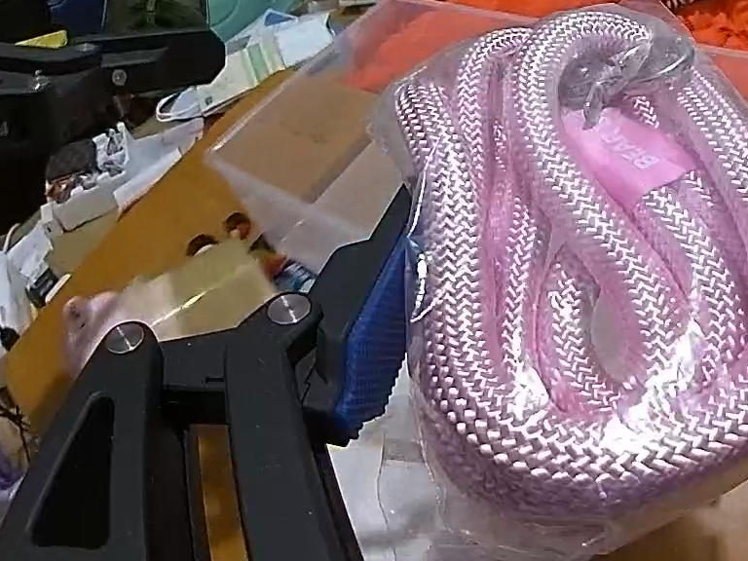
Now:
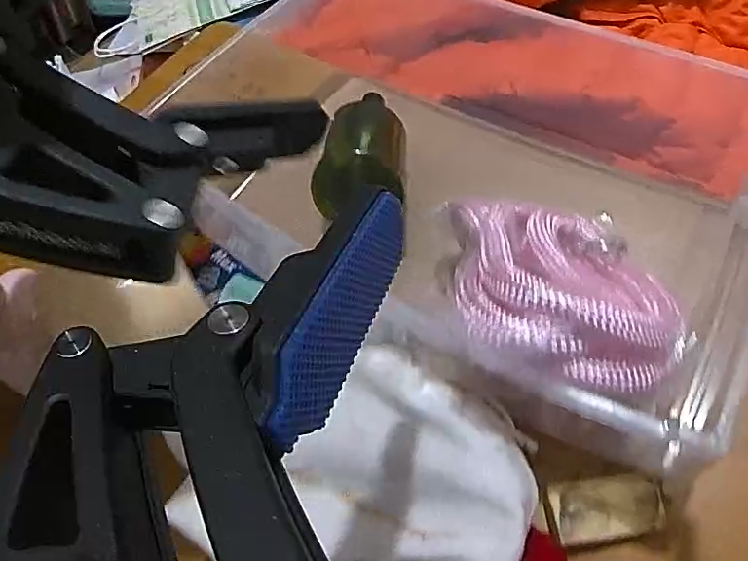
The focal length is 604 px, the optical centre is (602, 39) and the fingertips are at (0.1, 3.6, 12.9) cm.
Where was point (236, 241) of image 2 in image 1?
[308, 254]
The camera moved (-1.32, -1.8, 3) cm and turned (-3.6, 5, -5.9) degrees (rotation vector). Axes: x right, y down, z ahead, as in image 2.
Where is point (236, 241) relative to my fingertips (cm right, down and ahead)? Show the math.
Same point in image 1: (308, 254)
Lens distortion: too large to triangulate
Depth by eye ≈ 19.5 cm
Right of the camera ≈ -14.4 cm
Down from the camera ≈ 7.9 cm
From the fingertips = (right, down, depth) − fingertips = (-14.4, 7.9, 19.5) − (0.1, 3.6, 12.9) = (-14.5, 4.3, 6.6) cm
Is that point where the fingertips would close? no
